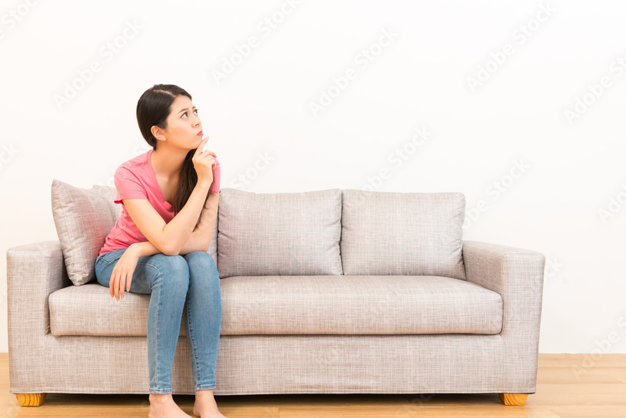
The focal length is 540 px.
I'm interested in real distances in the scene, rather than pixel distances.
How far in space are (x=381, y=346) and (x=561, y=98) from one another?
5.60ft

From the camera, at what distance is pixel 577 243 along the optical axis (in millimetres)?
2834

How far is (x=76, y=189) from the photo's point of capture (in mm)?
2070

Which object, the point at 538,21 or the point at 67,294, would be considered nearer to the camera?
the point at 67,294

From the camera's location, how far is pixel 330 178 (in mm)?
2763

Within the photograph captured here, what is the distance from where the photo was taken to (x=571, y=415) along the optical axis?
188cm

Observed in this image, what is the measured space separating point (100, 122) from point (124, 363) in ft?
4.32

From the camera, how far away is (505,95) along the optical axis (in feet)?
9.15

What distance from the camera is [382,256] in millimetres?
2387

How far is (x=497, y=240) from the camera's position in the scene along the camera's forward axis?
2829 mm

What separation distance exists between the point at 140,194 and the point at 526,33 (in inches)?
83.1

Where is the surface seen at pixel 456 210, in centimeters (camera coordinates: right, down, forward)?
(65, 1, 248)

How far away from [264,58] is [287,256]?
104 centimetres

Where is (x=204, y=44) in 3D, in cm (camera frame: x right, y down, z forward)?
(-54, -82, 268)

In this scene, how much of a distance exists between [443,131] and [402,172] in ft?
0.97

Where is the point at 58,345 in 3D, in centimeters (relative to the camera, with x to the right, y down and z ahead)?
(-87, 47, 185)

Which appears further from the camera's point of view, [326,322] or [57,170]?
[57,170]

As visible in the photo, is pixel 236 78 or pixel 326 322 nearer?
pixel 326 322

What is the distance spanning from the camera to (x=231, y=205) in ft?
7.85

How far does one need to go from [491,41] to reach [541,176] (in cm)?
74

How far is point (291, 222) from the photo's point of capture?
2.37 m
